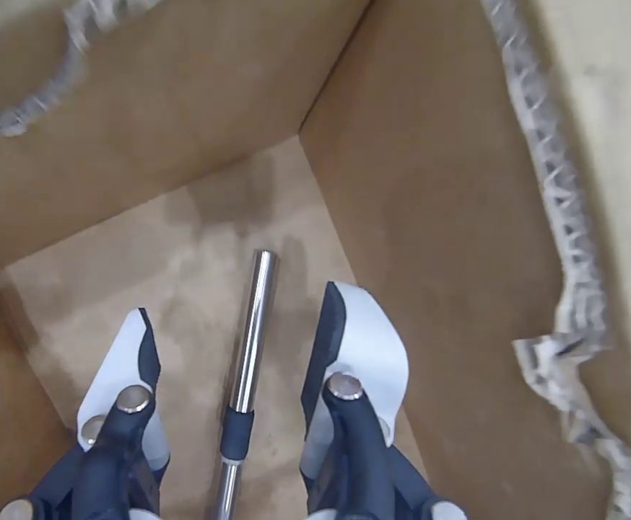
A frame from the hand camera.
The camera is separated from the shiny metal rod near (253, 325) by 21.1 cm.
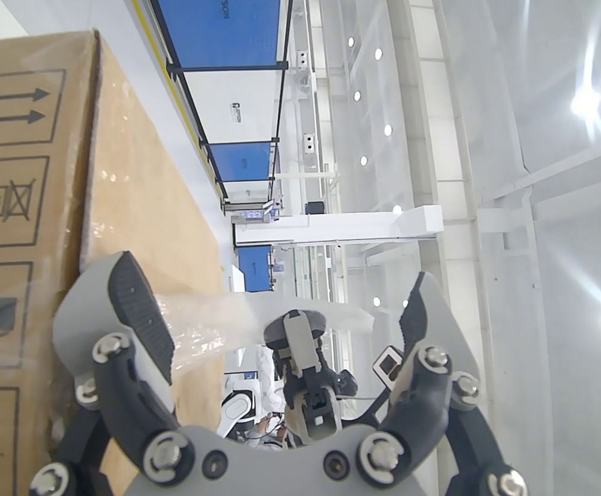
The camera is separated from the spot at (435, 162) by 787.1 cm.
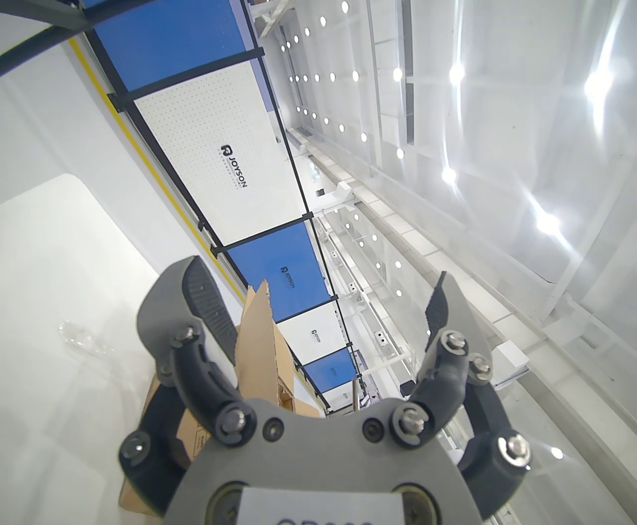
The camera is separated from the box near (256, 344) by 33.9 cm.
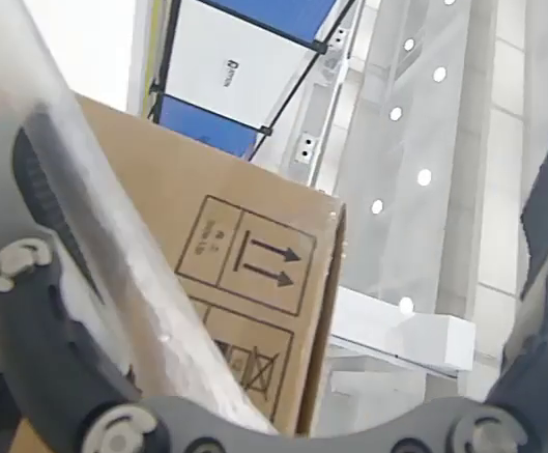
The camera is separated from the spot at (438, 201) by 916.9 cm.
